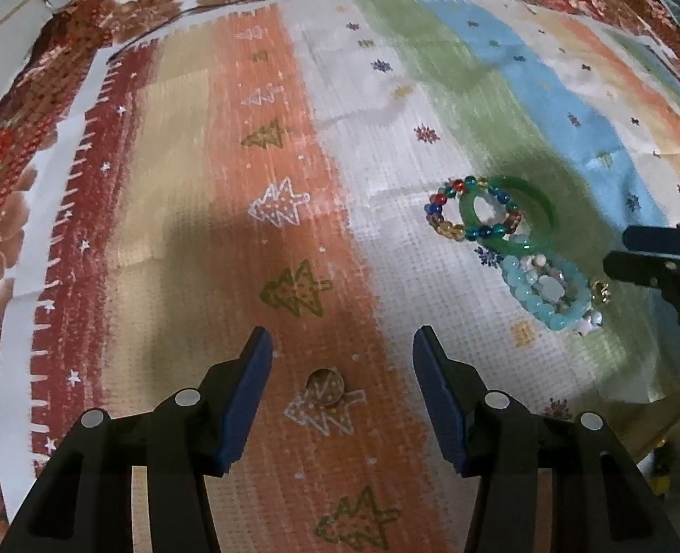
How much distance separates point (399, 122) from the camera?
0.878 feet

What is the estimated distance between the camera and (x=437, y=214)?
0.229m

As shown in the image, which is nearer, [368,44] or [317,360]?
[317,360]

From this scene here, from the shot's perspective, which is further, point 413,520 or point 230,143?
point 230,143

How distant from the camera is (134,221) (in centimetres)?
23.1

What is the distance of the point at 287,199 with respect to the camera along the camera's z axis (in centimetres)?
23.3

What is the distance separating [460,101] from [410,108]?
0.057m

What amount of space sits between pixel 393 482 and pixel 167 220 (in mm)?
231

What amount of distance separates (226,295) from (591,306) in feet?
0.842

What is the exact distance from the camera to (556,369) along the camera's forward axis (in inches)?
7.16

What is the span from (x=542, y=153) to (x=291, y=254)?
0.245m

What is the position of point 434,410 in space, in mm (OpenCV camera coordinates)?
(28, 41, 93)

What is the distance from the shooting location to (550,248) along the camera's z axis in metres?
0.217

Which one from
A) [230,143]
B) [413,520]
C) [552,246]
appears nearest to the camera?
[413,520]

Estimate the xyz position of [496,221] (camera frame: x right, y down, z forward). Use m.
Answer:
(0.115, -0.039, 0.227)

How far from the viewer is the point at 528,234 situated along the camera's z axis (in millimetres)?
223

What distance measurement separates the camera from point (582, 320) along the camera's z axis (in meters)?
0.192

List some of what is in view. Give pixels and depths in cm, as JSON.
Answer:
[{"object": "small brown disc", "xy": [325, 386], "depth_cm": 17.9}]
